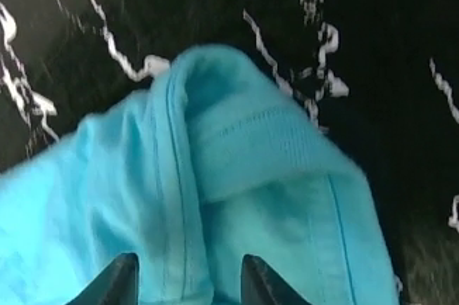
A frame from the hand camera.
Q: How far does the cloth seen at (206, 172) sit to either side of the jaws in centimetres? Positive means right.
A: 0.5
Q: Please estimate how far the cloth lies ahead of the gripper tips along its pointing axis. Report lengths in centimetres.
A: 1.9
